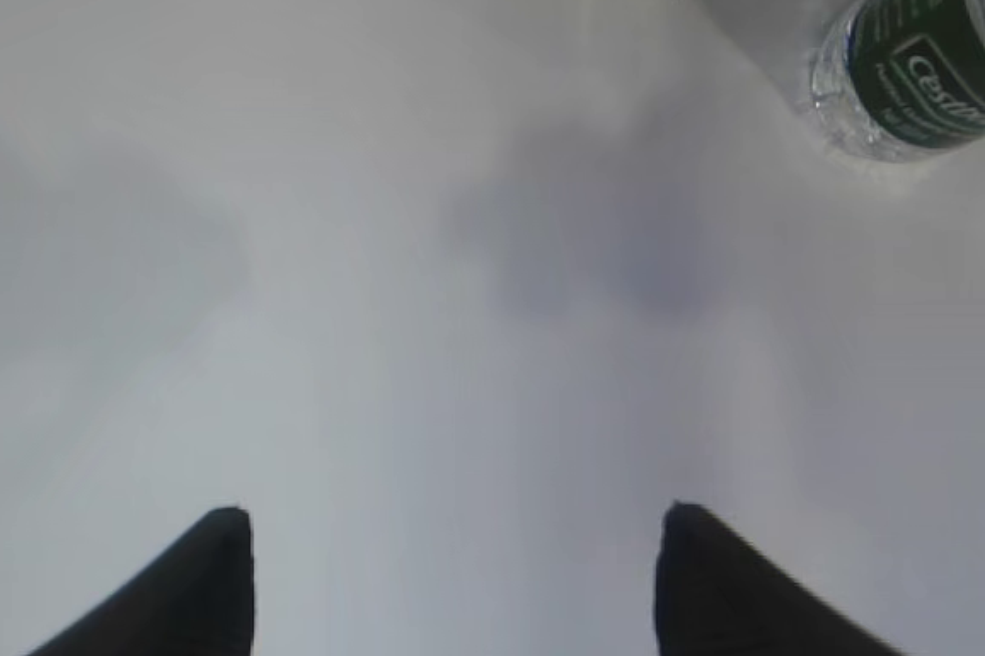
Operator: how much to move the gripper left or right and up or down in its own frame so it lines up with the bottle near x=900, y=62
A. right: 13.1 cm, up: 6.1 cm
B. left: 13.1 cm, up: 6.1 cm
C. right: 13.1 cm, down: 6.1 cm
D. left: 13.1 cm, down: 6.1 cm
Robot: A.
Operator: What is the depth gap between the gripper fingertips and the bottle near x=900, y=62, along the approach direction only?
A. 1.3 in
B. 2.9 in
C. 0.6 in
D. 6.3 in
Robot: D.
